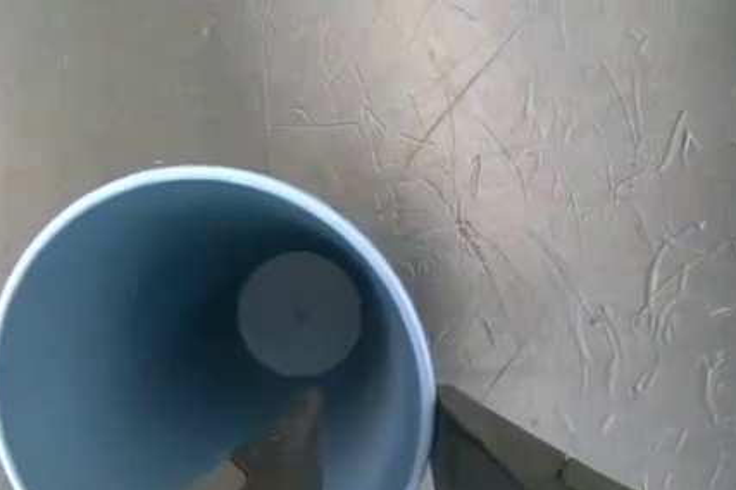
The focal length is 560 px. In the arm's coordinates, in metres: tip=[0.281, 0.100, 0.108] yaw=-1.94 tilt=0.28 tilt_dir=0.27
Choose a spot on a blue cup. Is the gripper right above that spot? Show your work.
Blue cup: at (204, 299)
Spot straight below the gripper: (378, 396)
Error right in the picture: about -0.064 m
Error up in the picture: about 0.012 m
Picture right, in the arm's axes = (cos(yaw), sin(yaw)) = (cos(-1.94), sin(-1.94)) = (-0.361, -0.933)
Picture up, in the arm's axes = (-sin(yaw), cos(yaw)) = (0.933, -0.361)
Move = error right * picture right + error up * picture up = -0.064 * (-0.361, -0.933) + 0.012 * (0.933, -0.361) = (0.034, 0.055) m
Target = tip + move = (0.281, 0.100) + (0.034, 0.055) = (0.315, 0.155) m
Length of the move = sqrt(0.034^2 + 0.055^2) = 0.065 m
Lined up (within 0.02 m)? 0.065 >= 0.02, so no
